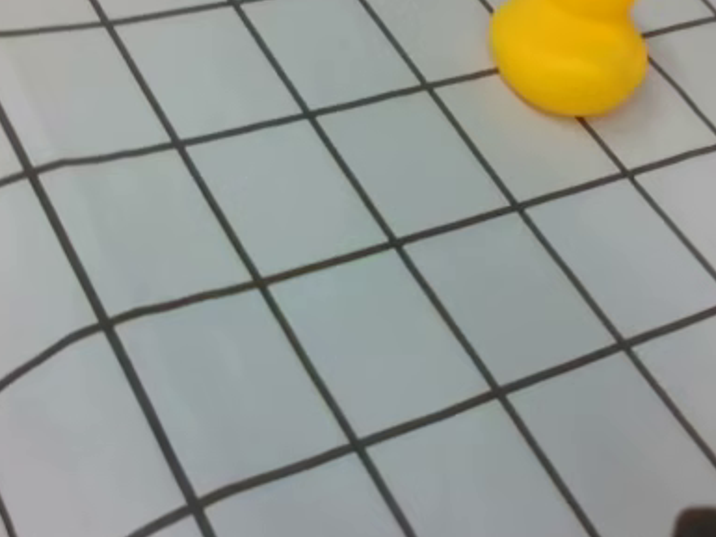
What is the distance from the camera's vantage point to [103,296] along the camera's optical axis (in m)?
0.259

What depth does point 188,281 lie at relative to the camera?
10.55 inches

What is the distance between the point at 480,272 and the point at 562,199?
0.133 ft

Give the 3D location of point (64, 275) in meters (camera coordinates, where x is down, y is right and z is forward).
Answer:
(0.002, -0.068, 0.260)

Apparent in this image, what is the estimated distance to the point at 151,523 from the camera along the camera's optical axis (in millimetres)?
228

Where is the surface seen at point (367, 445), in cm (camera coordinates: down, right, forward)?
(4.0, 0.2, 25.3)

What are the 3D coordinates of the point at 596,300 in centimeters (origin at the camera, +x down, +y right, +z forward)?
(0.8, 6.1, 29.8)

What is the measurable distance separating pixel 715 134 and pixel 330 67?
120mm

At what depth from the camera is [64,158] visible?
28.2cm

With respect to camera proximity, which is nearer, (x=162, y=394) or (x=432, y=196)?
(x=162, y=394)

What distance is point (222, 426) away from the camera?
24.6 centimetres

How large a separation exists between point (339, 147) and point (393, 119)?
22 mm

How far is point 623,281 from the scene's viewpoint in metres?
0.305

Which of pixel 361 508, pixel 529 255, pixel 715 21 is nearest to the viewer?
pixel 361 508

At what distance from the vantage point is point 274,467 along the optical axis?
0.243 m

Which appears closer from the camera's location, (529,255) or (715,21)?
(529,255)

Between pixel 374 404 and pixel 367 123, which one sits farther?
pixel 367 123

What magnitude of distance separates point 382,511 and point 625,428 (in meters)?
0.068

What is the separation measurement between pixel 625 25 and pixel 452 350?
0.119 meters

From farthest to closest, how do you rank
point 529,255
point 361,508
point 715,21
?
point 715,21 > point 529,255 > point 361,508

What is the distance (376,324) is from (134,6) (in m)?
0.123

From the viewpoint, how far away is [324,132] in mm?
312

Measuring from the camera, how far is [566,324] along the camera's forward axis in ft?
0.952
